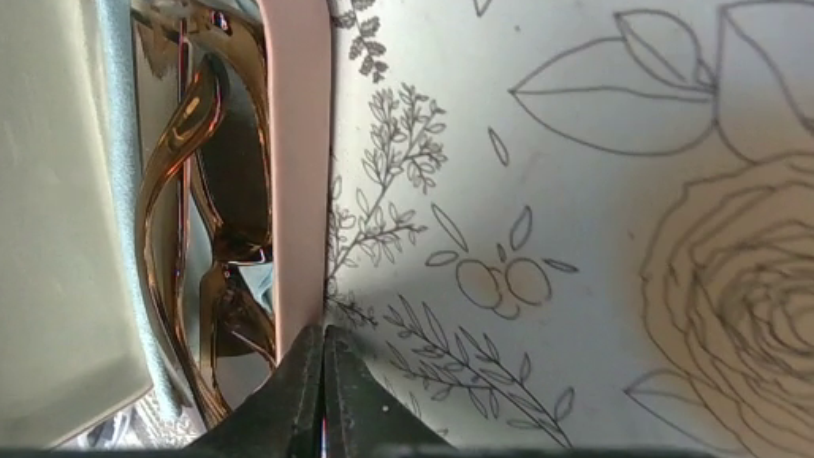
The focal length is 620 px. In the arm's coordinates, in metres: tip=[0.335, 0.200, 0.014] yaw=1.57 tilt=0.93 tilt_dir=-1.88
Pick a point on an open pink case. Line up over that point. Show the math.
Open pink case: at (304, 114)
Where the gripper would land: (337, 335)
Error right in the image: about 0.002 m
Error up in the image: about 0.059 m
Image right, in the arm's axes = (cos(yaw), sin(yaw)) = (cos(1.57), sin(1.57)) = (0.001, 1.000)
Image up, in the arm's axes = (-sin(yaw), cos(yaw)) = (-1.000, 0.001)
Move = error right * image right + error up * image up = 0.002 * (0.001, 1.000) + 0.059 * (-1.000, 0.001) = (-0.059, 0.002) m
Goal = tip + move = (0.335, 0.200) + (-0.059, 0.002) = (0.276, 0.202) m
Distance to move = sqrt((-0.059)^2 + 0.002^2) = 0.059 m
Already lined up (within 0.02 m)? 0.059 >= 0.02, so no
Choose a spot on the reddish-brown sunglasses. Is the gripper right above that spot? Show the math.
Reddish-brown sunglasses: at (205, 194)
Where the gripper would land: (337, 335)
Error right in the image: about -0.036 m
Error up in the image: about 0.028 m
Image right, in the arm's axes = (cos(yaw), sin(yaw)) = (cos(1.57), sin(1.57)) = (0.001, 1.000)
Image up, in the arm's axes = (-sin(yaw), cos(yaw)) = (-1.000, 0.001)
Move = error right * image right + error up * image up = -0.036 * (0.001, 1.000) + 0.028 * (-1.000, 0.001) = (-0.028, -0.036) m
Goal = tip + move = (0.335, 0.200) + (-0.028, -0.036) = (0.307, 0.164) m
Distance to move = sqrt((-0.028)^2 + (-0.036)^2) = 0.046 m
Lined up (within 0.02 m)? 0.046 >= 0.02, so no
